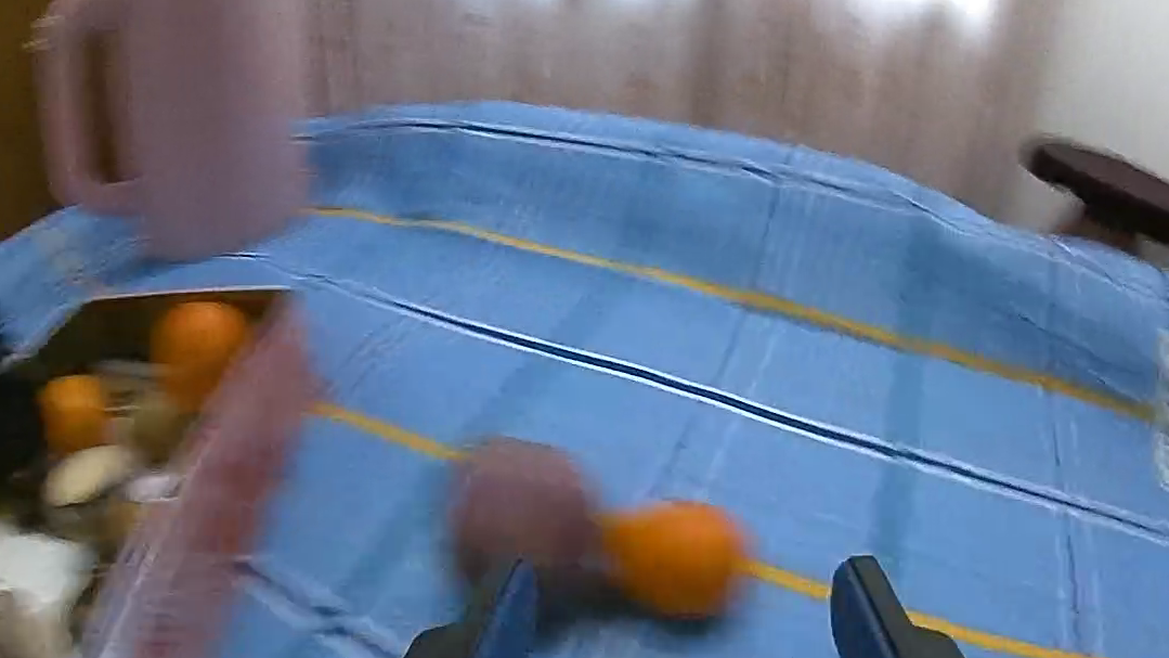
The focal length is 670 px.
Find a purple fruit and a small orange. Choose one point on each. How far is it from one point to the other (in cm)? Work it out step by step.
Purple fruit: at (527, 514), depth ≈ 16.8 cm
Small orange: at (678, 557), depth ≈ 18.5 cm
Gap across the image ≈ 4.2 cm
Depth gap = 18.5 - 16.8 = 1.7 cm
Distance = sqrt(gap across the image^2 + depth gap^2) = sqrt(4.2^2 + 1.7^2) = 4.5 cm
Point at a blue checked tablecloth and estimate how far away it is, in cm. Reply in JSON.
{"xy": [890, 346], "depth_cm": 31.8}
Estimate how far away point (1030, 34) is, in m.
1.803
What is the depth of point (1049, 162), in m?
1.637
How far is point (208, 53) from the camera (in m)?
0.300
